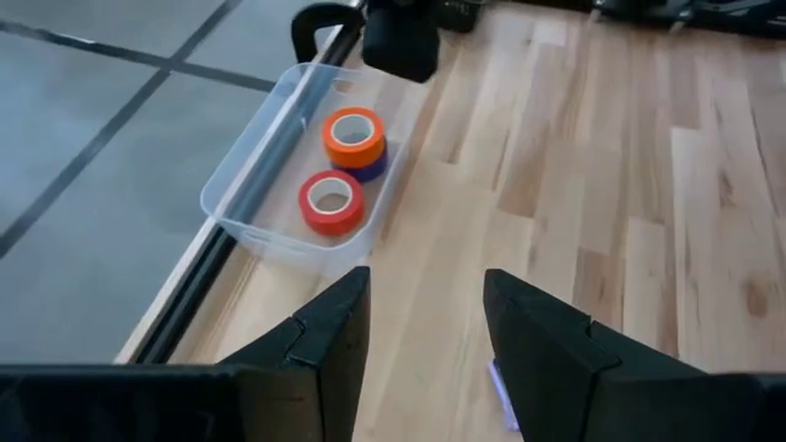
To get to the red tape roll at (332, 222), what vertical direction in the photo does the orange roll at (353, 133) need to move in? -> Down
As pictured, is the red tape roll at (332, 222) to the left or the right of the gripper fingers? -> Left
Along the horizontal axis, is the end effector left of the orange roll at (353, 133)? Yes or no? -> No
